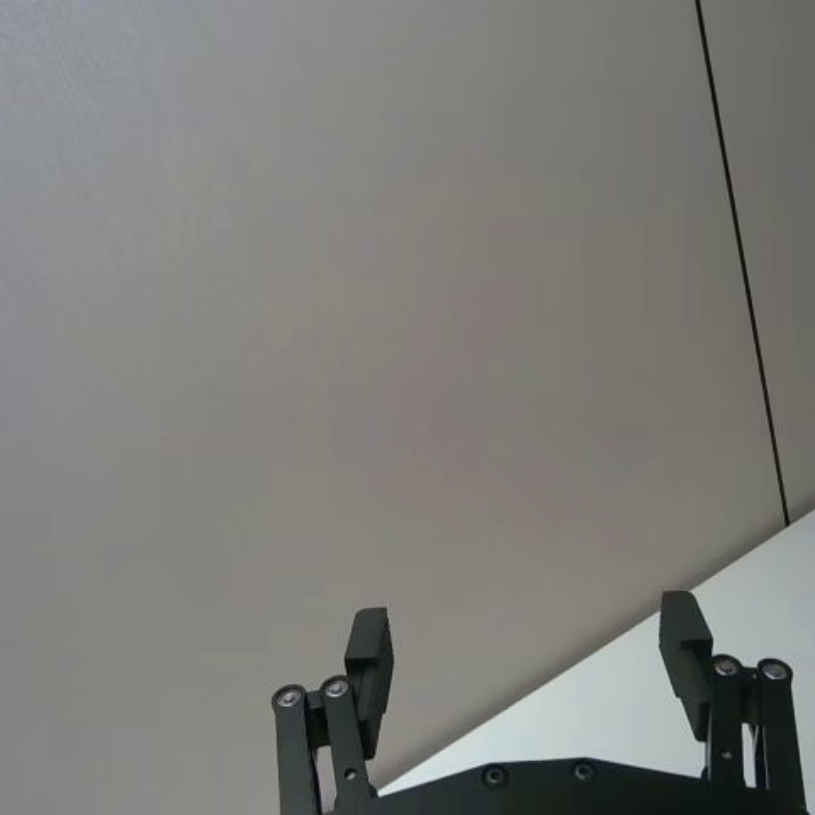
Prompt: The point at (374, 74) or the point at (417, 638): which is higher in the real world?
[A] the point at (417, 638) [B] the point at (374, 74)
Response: [B] the point at (374, 74)

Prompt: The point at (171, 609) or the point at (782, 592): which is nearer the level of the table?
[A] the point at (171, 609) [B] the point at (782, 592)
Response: [B] the point at (782, 592)

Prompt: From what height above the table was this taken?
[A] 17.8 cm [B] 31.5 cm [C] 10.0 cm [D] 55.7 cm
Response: [B] 31.5 cm

